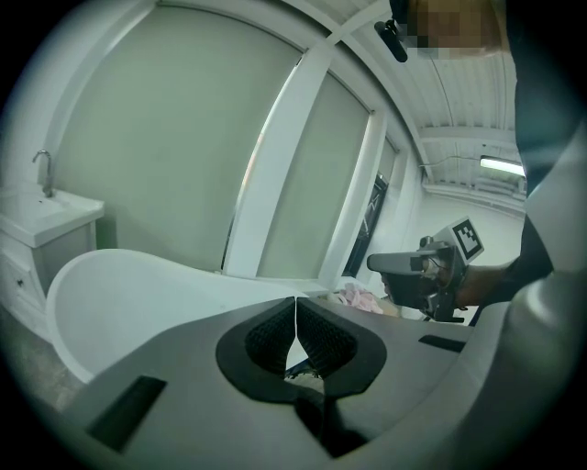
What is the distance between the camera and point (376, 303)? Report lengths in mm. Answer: 1002
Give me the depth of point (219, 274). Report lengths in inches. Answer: 36.7
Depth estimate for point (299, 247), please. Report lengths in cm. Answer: 132.5
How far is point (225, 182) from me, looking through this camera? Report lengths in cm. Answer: 84.8
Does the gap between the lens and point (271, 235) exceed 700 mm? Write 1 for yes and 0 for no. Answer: 1
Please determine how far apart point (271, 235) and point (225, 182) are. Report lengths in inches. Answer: 21.5
